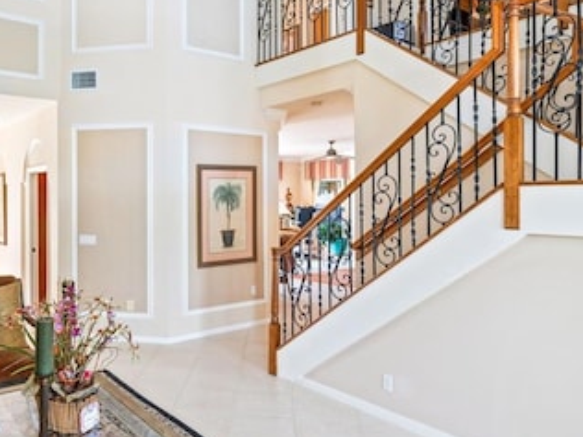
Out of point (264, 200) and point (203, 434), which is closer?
point (203, 434)

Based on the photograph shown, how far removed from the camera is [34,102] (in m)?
4.83

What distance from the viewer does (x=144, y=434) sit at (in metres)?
2.03

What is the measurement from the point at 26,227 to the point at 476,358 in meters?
5.55

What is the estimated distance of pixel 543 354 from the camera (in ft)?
9.64

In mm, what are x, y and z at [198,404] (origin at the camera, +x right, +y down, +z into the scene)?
(-725, 1403, 3536)

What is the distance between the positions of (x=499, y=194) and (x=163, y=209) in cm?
322

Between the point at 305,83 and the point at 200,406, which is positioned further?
the point at 305,83

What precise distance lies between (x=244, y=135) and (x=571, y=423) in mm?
4063

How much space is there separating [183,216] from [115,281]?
1.06 metres

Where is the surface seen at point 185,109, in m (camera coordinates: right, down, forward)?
(-1.21, -1.22, 5.15)

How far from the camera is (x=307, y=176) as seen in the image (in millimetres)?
15878

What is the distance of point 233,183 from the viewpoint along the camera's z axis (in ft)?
18.5

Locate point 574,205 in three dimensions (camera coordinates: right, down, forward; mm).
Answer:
(1344, -71, 2800)

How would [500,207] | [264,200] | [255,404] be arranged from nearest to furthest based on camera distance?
1. [500,207]
2. [255,404]
3. [264,200]

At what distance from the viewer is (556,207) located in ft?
9.35

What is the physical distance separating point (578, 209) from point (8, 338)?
11.9ft

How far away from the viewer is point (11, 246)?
6535mm

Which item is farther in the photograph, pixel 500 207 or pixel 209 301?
pixel 209 301

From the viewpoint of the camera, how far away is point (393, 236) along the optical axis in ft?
15.4

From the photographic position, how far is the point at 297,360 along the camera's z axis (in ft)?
13.3

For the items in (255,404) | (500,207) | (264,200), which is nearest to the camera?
(500,207)

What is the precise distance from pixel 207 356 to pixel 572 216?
3.15 meters
